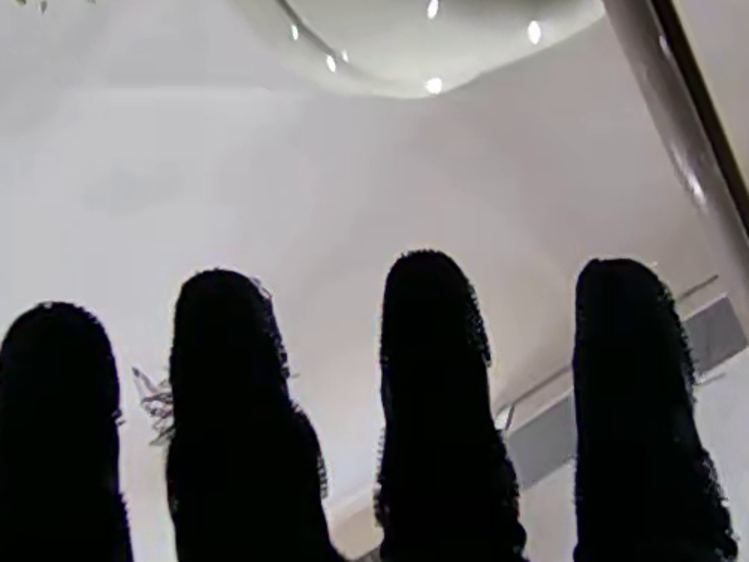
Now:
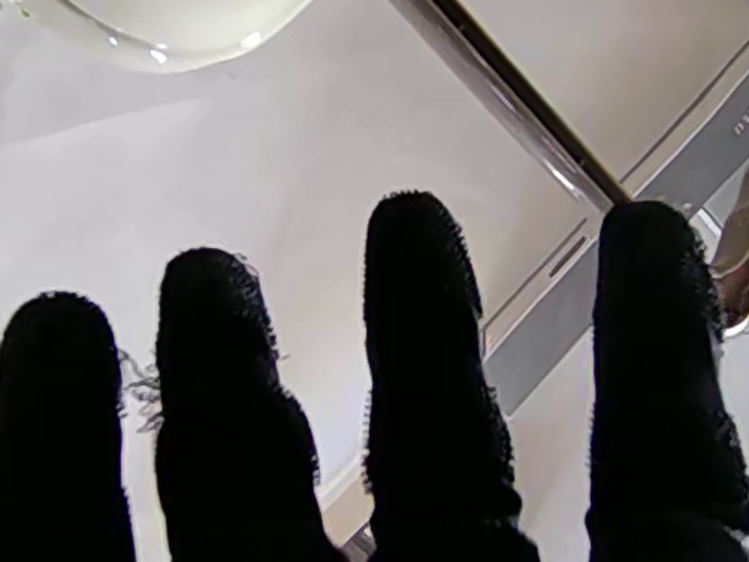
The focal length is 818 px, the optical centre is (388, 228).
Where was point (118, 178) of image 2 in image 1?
[191, 152]
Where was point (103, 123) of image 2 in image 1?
[193, 92]
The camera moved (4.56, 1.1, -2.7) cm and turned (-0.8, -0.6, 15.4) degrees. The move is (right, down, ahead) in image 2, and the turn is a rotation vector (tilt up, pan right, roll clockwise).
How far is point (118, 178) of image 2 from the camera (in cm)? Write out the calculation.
In image 1: (191, 152)
Lens distortion: small
Corrected for the turn = (191, 152) rotated by (0.8, 0.6, -15.4) degrees = (185, 195)
Disparity in x = 185 - 118 = 67 px
Pixels from centre = 185 - 388 = -203 px
Depth = (focal length * move right - pixels from centre * move ahead) / disparity = (818 * 4.56 - (-203) * (-2.7)) / 67 = (3730.08 - 548.1) / 67 = 3181.98 / 67 = 47.5 cm
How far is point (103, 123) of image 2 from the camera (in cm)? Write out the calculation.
In image 1: (193, 92)
Lens distortion: small
Corrected for the turn = (193, 92) rotated by (0.8, 0.6, -15.4) degrees = (171, 136)
Disparity in x = 171 - 103 = 68 px
Pixels from centre = 171 - 388 = -217 px
Depth = (focal length * move right - pixels from centre * move ahead) / disparity = (818 * 4.56 - (-217) * (-2.7)) / 68 = (3730.08 - 585.9) / 68 = 3144.18 / 68 = 46.2 cm
